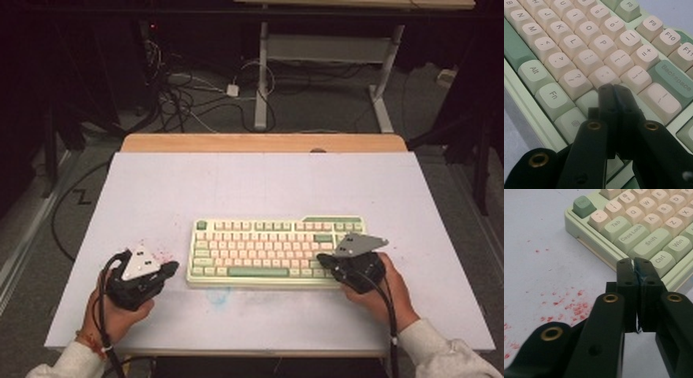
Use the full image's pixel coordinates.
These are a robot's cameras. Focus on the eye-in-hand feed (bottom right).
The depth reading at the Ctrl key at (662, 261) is 5.2 in.
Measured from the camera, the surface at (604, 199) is 7.4 in away.
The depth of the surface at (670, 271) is 5.3 in.
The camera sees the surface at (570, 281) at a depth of 7.0 in.
